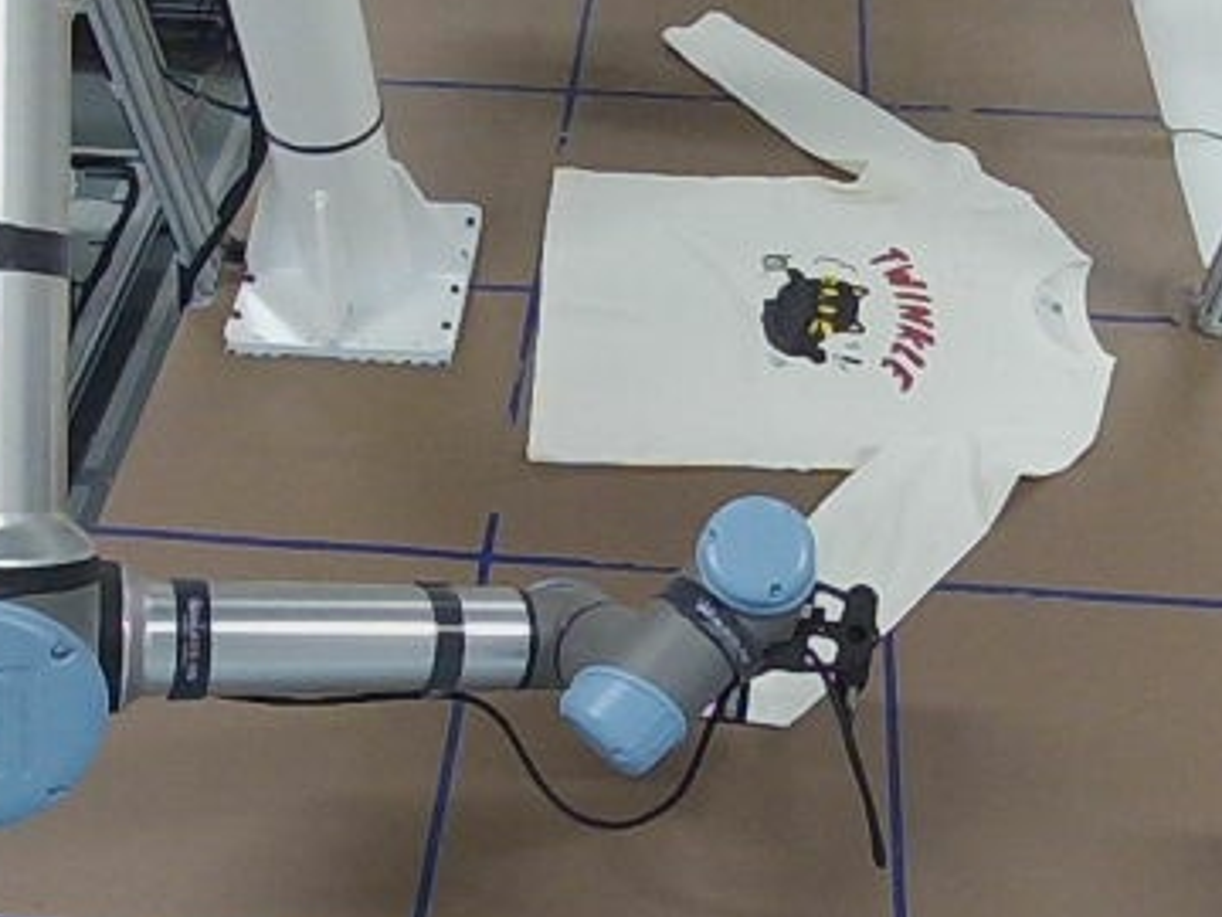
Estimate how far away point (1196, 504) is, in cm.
129.9
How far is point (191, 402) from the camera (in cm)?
138.0
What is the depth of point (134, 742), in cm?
113.6
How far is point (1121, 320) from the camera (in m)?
1.461
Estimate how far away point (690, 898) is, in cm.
105.1
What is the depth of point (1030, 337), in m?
1.438
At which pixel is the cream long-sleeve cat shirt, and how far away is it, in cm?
(911, 324), 145.1 cm
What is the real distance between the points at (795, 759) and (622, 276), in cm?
66.7
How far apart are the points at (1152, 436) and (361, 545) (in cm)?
84.8
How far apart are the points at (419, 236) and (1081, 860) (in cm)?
95.8
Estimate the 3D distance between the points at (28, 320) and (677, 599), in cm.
40.2
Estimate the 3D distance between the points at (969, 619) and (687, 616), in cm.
50.5
